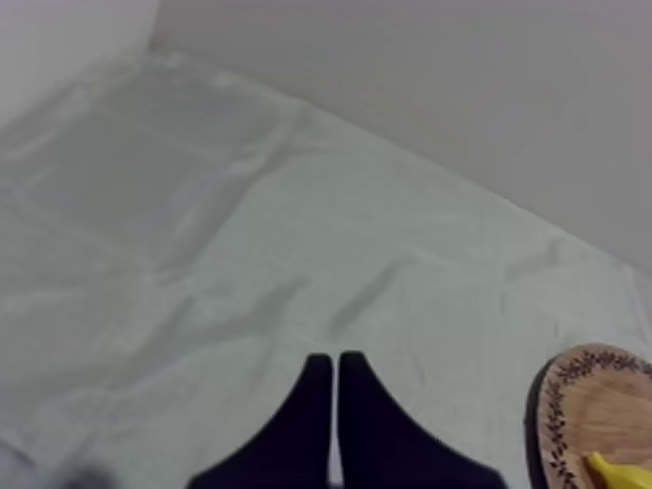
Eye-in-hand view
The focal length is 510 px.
The point at [182, 432] closer than 8 inches to the lens? Yes or no? Answer: No.
How distant is the board located at [609, 402] from the point at [182, 432]? Measure in inches. A rough figure will do. Answer: It comes to 15 inches.
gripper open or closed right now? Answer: Closed or very nearly closed
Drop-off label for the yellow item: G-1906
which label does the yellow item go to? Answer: The yellow item goes to G-1906.
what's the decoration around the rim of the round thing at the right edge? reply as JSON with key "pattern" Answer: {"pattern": "dark leafy vine"}
Find the depth of the point at [499, 311]. Measure in inches. A rough figure will do. Answer: Somewhere near 19 inches.
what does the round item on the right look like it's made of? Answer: Wood, by the look of it
How far is the board located at [609, 402] from me, looking through this camera? Measure in inches. A rough figure will do. Answer: About 16 inches from the camera.
